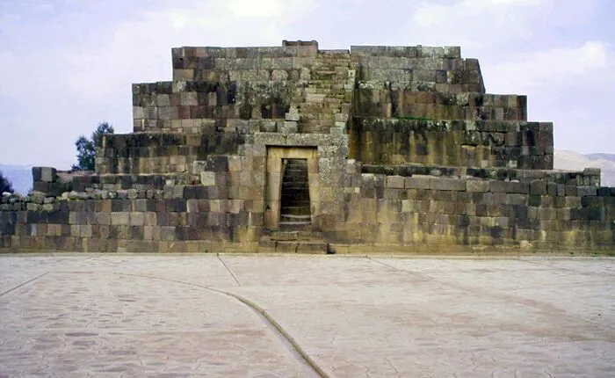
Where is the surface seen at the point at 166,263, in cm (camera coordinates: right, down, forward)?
(-297, 157, 1733)

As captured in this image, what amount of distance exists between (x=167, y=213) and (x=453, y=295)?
32.3 ft

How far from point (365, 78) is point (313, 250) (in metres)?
7.16

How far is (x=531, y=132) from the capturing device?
23.1 metres

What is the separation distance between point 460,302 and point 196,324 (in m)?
3.78

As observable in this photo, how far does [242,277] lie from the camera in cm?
1459

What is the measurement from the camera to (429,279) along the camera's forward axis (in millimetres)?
14242

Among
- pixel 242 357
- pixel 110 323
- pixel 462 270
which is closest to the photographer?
pixel 242 357

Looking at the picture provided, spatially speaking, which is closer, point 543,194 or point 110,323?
point 110,323

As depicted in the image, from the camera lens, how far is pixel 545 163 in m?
23.2

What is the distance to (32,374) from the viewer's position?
280 inches

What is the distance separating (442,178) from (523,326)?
1133 centimetres

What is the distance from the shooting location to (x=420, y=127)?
75.8 ft

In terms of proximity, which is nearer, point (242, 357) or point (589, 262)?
point (242, 357)

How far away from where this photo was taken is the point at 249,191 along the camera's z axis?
1992 centimetres

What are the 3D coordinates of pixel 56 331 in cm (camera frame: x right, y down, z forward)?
(-276, 157, 904)

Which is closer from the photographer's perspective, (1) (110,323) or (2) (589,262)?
(1) (110,323)

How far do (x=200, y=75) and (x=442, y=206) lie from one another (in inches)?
340

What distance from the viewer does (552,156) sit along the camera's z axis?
2314 cm

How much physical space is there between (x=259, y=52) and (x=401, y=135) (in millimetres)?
5094

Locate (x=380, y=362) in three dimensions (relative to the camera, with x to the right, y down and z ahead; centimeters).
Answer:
(67, 159, 752)

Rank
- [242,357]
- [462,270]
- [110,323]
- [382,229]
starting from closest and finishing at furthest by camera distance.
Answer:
[242,357] → [110,323] → [462,270] → [382,229]

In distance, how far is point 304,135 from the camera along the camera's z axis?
20.1 meters
